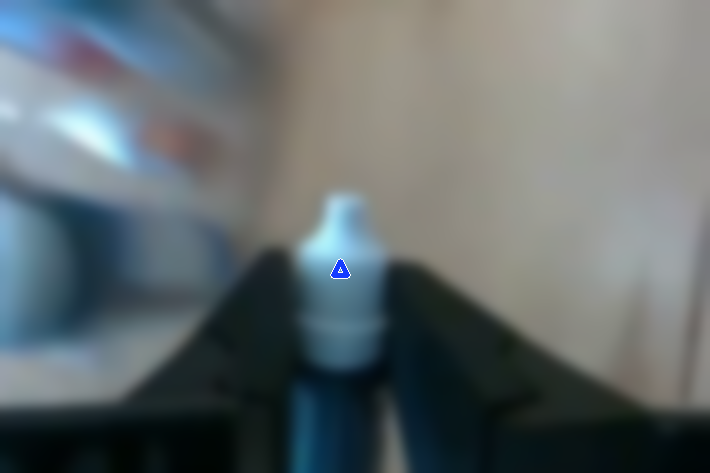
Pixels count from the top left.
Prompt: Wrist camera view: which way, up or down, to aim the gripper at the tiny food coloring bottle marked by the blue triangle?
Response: Up.

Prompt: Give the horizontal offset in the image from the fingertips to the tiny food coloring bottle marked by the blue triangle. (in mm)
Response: Left: 3mm.

